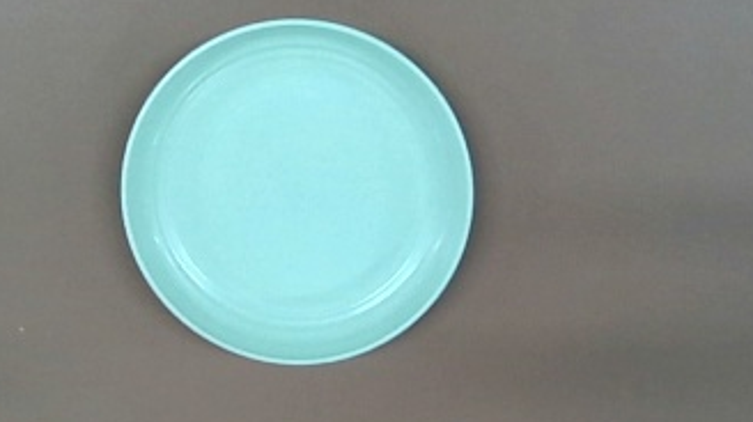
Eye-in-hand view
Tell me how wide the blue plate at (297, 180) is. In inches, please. I'd put it at 7.7 inches.
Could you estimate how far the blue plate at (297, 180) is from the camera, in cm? It's roughly 51.8 centimeters from the lens.
